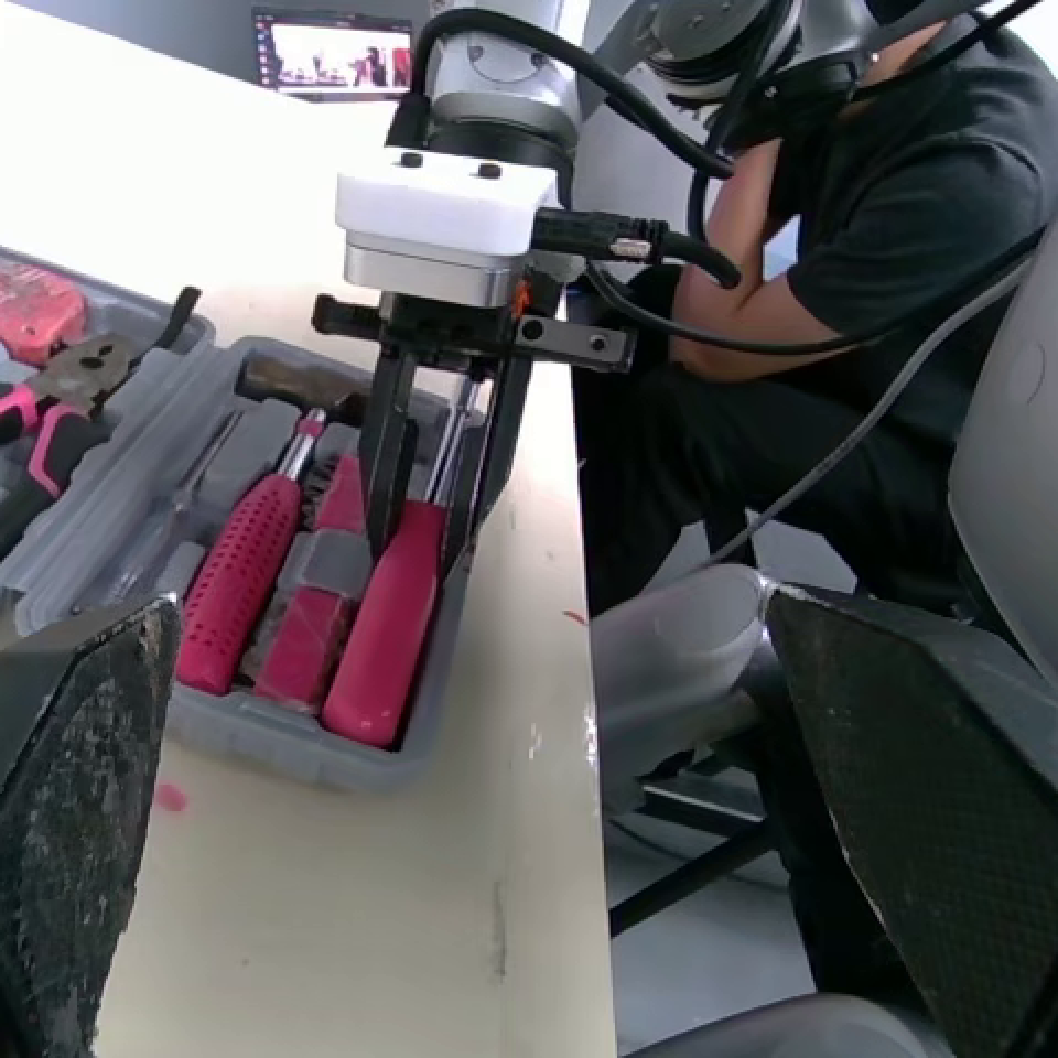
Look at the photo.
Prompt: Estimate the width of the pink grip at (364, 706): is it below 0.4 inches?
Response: No

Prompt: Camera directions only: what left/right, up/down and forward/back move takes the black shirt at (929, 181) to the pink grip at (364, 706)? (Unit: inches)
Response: Left 19.7 inches, down 14.8 inches, back 22.3 inches

